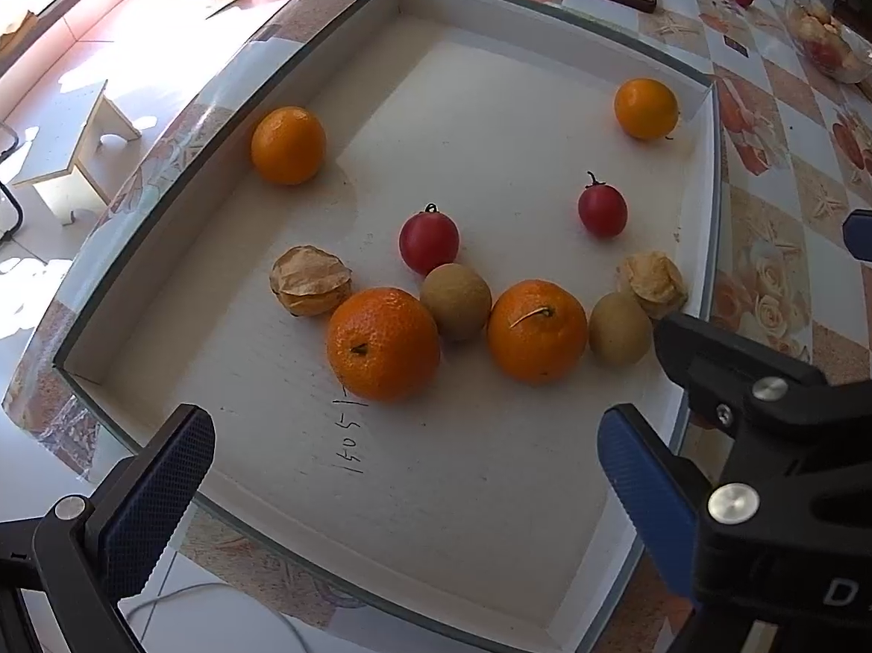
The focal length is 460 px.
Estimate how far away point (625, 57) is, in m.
0.223
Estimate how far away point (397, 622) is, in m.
0.127
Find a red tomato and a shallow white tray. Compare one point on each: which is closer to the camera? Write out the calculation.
Red tomato: pixel (426, 235), depth ~ 16.9 cm
Shallow white tray: pixel (472, 514), depth ~ 14.4 cm
Compare the depths: 14.4 < 16.9
Answer: shallow white tray
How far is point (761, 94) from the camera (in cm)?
25.3
